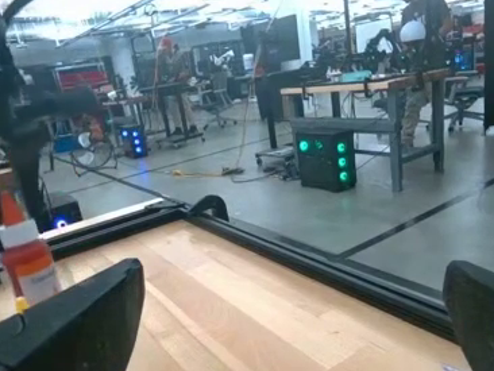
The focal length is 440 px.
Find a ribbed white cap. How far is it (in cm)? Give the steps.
Position in the image: (19, 235)
Edges: (2, 238), (37, 229)
Apparent span = √((37 − 2)² + (238 − 229)²) = 36 px
Actual span ≈ 2.6 cm
Depth = focal length × actual span / apparent span = 440 × 2.6 / 36 = 31.8 cm
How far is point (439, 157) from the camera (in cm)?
358.3
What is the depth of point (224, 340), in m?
0.42
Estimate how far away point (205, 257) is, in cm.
63.0
